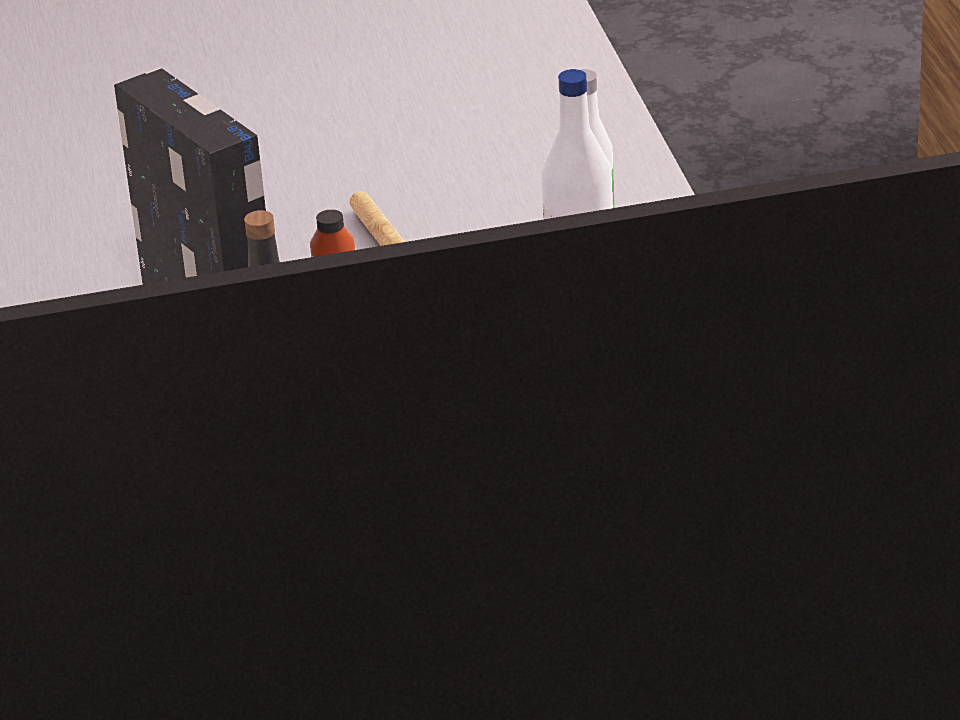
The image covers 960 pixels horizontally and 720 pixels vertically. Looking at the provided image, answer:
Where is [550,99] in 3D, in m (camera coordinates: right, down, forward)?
(0.088, -0.327, 3.623)

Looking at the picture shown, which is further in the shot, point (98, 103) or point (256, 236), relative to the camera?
point (98, 103)

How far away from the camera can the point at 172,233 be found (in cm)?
313.6

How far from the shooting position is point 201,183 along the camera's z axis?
3025mm

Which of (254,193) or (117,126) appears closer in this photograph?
(254,193)

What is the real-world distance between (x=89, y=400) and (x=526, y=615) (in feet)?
1.500

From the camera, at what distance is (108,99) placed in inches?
145.09

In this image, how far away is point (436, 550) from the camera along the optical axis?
2.464 metres

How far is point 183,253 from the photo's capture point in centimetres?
313.2

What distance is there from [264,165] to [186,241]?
1.413 feet

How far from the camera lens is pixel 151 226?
10.422 ft

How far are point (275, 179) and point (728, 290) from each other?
1.215 metres

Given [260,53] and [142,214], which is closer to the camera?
[142,214]

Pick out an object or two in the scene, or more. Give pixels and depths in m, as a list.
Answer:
- box [186,178]: 3.051 m

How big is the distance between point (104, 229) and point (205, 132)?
1.455ft

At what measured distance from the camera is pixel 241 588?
8.007 ft

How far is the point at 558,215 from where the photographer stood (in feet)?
10.204

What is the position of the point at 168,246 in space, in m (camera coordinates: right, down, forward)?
(-0.341, -0.124, 3.159)
